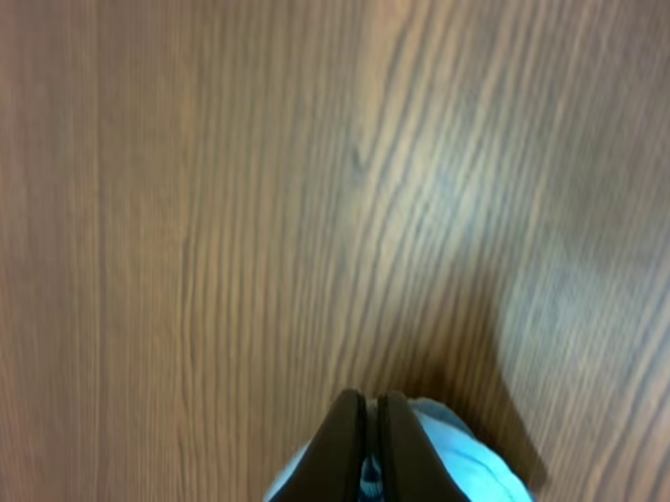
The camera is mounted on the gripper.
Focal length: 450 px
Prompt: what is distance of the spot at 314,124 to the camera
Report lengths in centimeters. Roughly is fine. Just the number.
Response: 26

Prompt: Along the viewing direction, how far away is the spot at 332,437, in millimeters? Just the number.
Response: 73

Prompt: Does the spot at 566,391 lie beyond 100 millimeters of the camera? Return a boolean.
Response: true

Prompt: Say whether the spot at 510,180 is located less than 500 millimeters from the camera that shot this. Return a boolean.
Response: true

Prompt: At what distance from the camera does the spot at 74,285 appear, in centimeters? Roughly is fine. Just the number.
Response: 39

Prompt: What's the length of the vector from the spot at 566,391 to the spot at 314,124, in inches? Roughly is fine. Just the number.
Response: 8

